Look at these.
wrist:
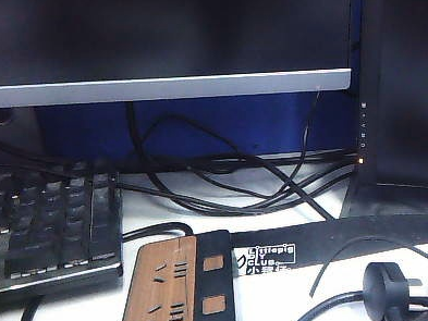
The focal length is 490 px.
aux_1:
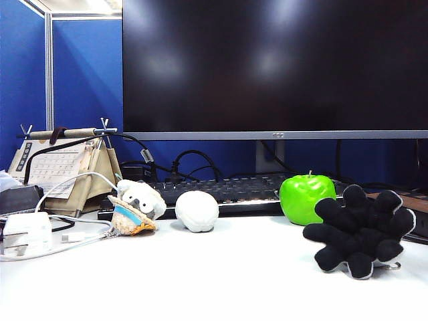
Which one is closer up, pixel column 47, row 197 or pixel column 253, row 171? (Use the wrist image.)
It's pixel column 47, row 197.
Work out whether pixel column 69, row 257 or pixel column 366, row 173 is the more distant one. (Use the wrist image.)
Pixel column 366, row 173 is further away.
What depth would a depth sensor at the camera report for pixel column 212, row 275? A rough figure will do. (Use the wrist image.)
Pixel column 212, row 275 sits about 33 cm away.
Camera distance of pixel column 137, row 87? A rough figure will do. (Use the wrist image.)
Roughly 38 cm from the viewpoint.
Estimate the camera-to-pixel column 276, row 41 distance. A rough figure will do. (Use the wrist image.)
Estimated at 37 cm.
